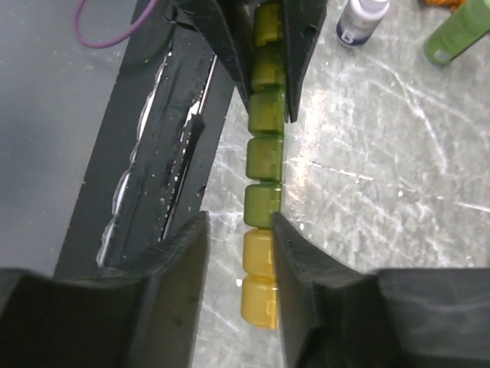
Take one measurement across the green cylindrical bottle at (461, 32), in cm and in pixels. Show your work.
Physical size ~ 4.4 cm
Edge pixels: (449, 17), (471, 44)
Size in pixels = sqrt((471 - 449)**2 + (44 - 17)**2) = 35 px
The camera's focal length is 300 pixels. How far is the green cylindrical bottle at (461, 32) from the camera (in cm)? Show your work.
Distance = focal length * physical size / size in pixels = 300 * 4.4 / 35 = 37.7 cm
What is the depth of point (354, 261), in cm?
38.8
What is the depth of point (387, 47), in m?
0.438
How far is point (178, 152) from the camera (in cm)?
39.8
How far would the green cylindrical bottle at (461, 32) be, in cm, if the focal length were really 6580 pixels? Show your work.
Distance = focal length * physical size / size in pixels = 6580 * 4.4 / 35 = 827.2 cm
